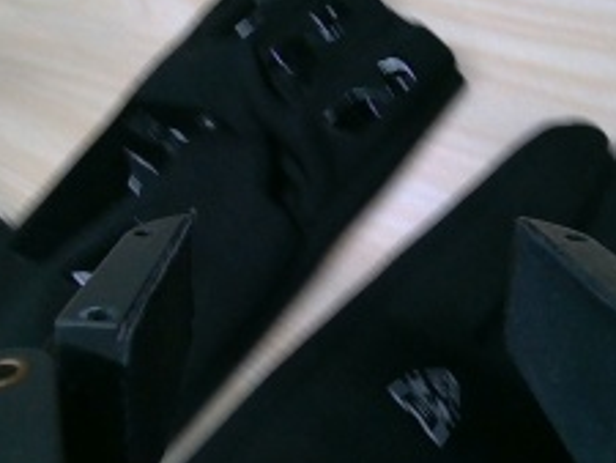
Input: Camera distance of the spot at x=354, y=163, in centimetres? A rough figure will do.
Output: Looks like 17 cm.
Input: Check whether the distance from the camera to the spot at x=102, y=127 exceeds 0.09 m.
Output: yes
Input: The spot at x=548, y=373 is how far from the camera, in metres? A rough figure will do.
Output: It's 0.09 m away.
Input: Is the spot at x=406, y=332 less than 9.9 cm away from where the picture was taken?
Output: no
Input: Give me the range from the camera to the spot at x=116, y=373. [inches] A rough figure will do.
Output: Somewhere near 3 in.
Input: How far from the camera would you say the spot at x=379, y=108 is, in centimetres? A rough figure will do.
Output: The camera is 17 cm from the spot at x=379, y=108.
